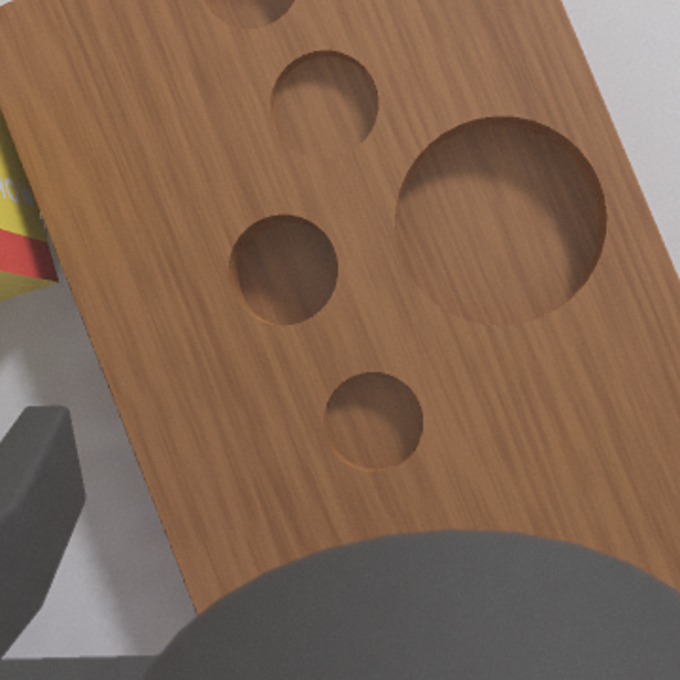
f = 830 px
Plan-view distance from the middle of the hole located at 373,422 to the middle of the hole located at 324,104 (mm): 73
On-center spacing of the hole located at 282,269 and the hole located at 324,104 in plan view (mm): 39
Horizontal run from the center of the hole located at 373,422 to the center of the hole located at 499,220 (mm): 53
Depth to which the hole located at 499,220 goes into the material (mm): 8
